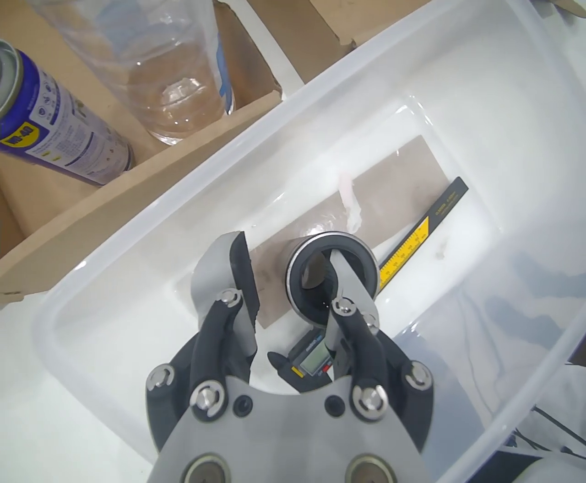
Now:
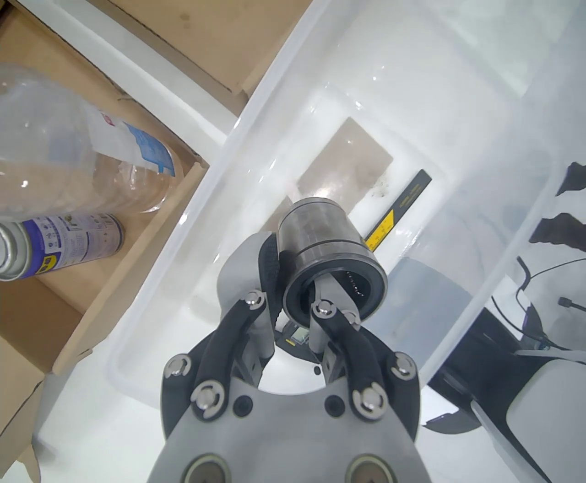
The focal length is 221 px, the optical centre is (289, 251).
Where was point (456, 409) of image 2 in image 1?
out of view
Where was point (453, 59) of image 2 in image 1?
[517, 122]
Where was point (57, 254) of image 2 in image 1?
[43, 131]
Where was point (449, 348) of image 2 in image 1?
[512, 411]
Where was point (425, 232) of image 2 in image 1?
[467, 278]
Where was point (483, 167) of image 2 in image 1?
[528, 230]
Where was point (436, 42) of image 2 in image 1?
[505, 102]
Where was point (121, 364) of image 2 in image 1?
[59, 317]
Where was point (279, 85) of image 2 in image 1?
[411, 34]
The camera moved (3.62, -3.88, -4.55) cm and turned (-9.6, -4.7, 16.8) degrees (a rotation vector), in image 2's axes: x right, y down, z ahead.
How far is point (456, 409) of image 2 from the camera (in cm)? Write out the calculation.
Match in image 1: out of view, so can't triangulate
Depth ~ 71.9 cm
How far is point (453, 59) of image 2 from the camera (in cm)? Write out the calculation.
Match in image 1: (517, 122)
Lens distortion: too large to triangulate
Depth ~ 20.7 cm
